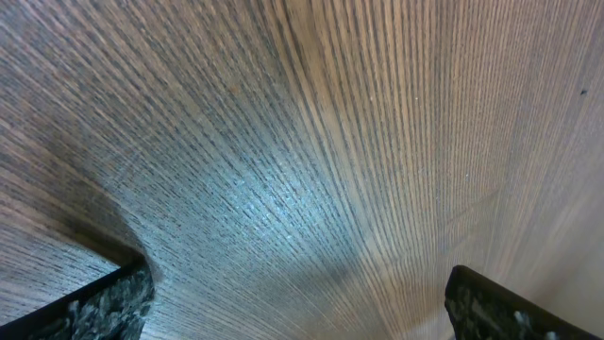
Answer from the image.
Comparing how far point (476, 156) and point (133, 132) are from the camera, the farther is point (476, 156).
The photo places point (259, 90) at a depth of 8.2 cm.
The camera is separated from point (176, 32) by 6.6 cm.
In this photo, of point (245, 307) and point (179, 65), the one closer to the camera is point (179, 65).
